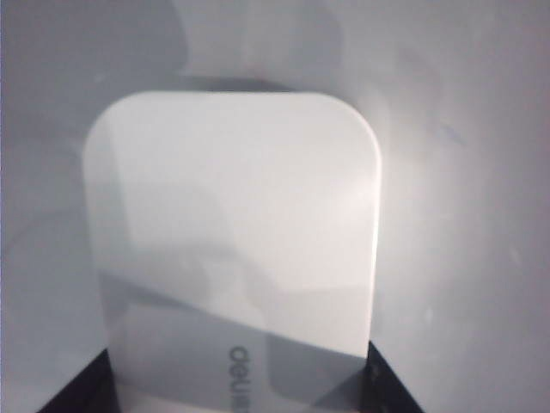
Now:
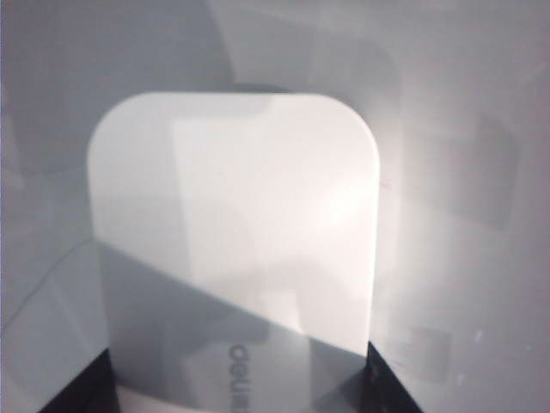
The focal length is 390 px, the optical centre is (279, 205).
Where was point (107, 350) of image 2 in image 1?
on the gripper
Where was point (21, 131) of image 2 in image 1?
out of view
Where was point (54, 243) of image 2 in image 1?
out of view
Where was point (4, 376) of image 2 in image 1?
out of view
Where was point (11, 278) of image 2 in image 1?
out of view
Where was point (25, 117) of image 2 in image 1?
out of view
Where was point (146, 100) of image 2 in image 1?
moved
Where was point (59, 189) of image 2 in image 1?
out of view
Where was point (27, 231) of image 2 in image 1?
out of view
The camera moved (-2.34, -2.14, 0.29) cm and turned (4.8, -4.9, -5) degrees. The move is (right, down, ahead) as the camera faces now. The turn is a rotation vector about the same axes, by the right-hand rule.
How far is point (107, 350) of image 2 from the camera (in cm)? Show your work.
In image 1: it moves with the camera, so can't triangulate
Depth by eye ≈ 9.1 cm
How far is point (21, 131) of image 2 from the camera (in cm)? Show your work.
In image 1: out of view, so can't triangulate
Depth by eye ≈ 13.6 cm
